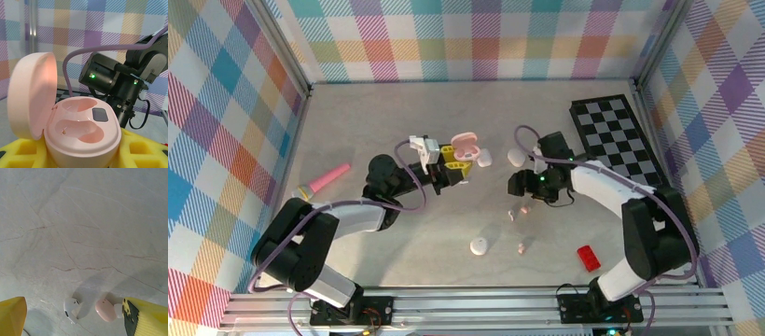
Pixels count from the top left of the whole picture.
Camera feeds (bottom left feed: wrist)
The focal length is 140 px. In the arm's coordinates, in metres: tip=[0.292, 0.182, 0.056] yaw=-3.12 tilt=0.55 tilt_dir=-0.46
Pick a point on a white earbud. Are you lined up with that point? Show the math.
White earbud: at (71, 309)
Going straight down, the gripper lands at: (97, 278)
Gap right in the image ≈ -0.026 m
Gap up in the image ≈ -0.037 m
Image right, in the arm's axes = (cos(yaw), sin(yaw)) = (cos(-3.12), sin(-3.12)) = (-1.000, -0.022)
Image up, in the arm's axes = (-sin(yaw), cos(yaw)) = (0.022, -1.000)
Move = gap right × image right + gap up × image up = -0.026 × (-1.000, -0.022) + (-0.037) × (0.022, -1.000) = (0.025, 0.038) m
New position = tip + move = (0.292, 0.182) + (0.025, 0.038) = (0.317, 0.220) m
Length of the move = √(0.025² + 0.038²) = 0.045 m
Lined up (within 0.02 m)? 0.045 ≥ 0.02, so no
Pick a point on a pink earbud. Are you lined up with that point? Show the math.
Pink earbud: at (106, 309)
Going straight down, the gripper lands at: (97, 278)
Gap right in the image ≈ 0.011 m
Gap up in the image ≈ -0.024 m
Image right, in the arm's axes = (cos(yaw), sin(yaw)) = (cos(-3.12), sin(-3.12)) = (-1.000, -0.022)
Image up, in the arm's axes = (-sin(yaw), cos(yaw)) = (0.022, -1.000)
Move = gap right × image right + gap up × image up = 0.011 × (-1.000, -0.022) + (-0.024) × (0.022, -1.000) = (-0.012, 0.024) m
New position = tip + move = (0.292, 0.182) + (-0.012, 0.024) = (0.280, 0.206) m
Length of the move = √((-0.012)² + 0.024²) = 0.027 m
Lined up (within 0.02 m)? 0.027 ≥ 0.02, so no
